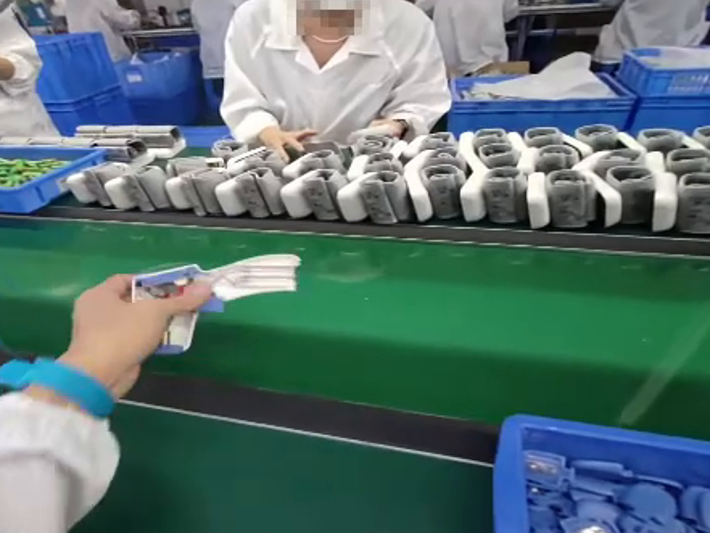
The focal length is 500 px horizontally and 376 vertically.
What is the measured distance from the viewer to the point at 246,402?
0.517m

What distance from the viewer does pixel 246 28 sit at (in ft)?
3.097

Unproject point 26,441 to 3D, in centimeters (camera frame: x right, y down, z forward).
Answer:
(-16.2, 11.4, 23.1)

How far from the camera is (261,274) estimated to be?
428mm

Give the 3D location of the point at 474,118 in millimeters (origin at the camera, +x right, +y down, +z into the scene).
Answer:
(389, -665, 1737)

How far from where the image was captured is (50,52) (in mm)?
1895

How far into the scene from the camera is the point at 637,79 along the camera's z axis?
1724 millimetres

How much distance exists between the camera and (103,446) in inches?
10.85

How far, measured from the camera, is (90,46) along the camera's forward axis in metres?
2.140

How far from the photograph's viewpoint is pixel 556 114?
167.6cm

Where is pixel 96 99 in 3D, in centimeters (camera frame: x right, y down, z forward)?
(-120.8, -102.7, 216.7)

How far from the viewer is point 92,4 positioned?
3.090 metres
